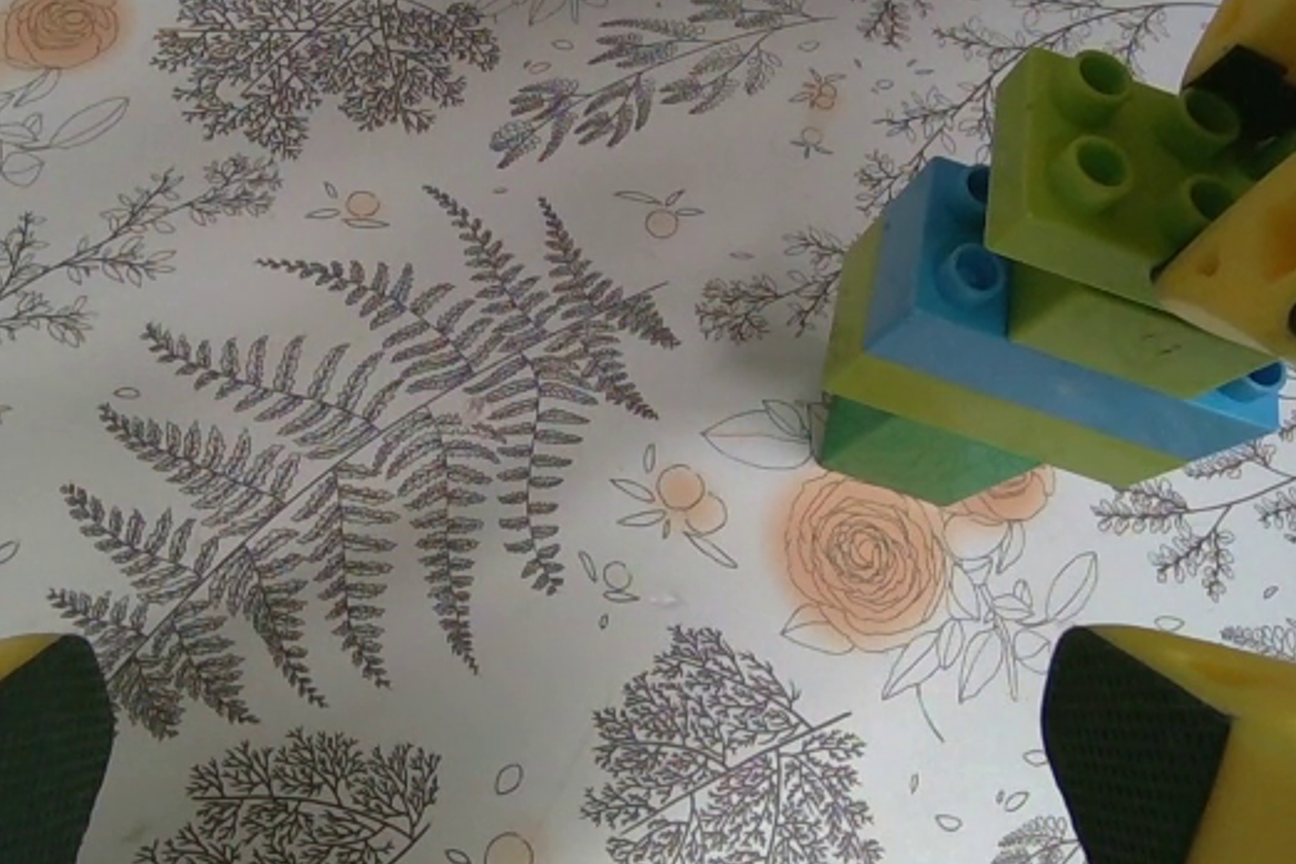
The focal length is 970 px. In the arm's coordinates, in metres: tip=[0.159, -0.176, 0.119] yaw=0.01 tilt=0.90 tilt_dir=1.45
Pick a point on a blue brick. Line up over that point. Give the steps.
Blue brick: pixel (939, 296)
Where the gripper would land: (484, 726)
Offset right in the picture ≈ 0.067 m
Offset up in the picture ≈ 0.061 m
Picture right, in the arm's axes = (cos(yaw), sin(yaw)) = (cos(0.01), sin(0.01)) = (1.000, 0.010)
Picture up, in the arm's axes = (-sin(yaw), cos(yaw)) = (-0.010, 1.000)
Move = offset right * picture right + offset up * picture up = 0.067 * (1.000, 0.010) + 0.061 * (-0.010, 1.000) = (0.066, 0.062) m
Target = tip + move = (0.159, -0.176) + (0.066, 0.062) = (0.225, -0.114) m
Distance to move = sqrt(0.066^2 + 0.062^2) = 0.091 m
Lined up already (within 0.02 m)? 0.091 >= 0.02, so no
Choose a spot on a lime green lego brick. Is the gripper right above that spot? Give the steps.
Lime green lego brick: pixel (1118, 170)
Where the gripper would land: (484, 726)
Offset right in the picture ≈ 0.074 m
Offset up in the picture ≈ 0.062 m
Picture right, in the arm's axes = (cos(yaw), sin(yaw)) = (cos(0.01), sin(0.01)) = (1.000, 0.010)
Picture up, in the arm's axes = (-sin(yaw), cos(yaw)) = (-0.010, 1.000)
Move = offset right * picture right + offset up * picture up = 0.074 * (1.000, 0.010) + 0.062 * (-0.010, 1.000) = (0.073, 0.063) m
Target = tip + move = (0.159, -0.176) + (0.073, 0.063) = (0.232, -0.113) m
Distance to move = sqrt(0.073^2 + 0.063^2) = 0.096 m
Lined up (within 0.02 m)? 0.096 >= 0.02, so no
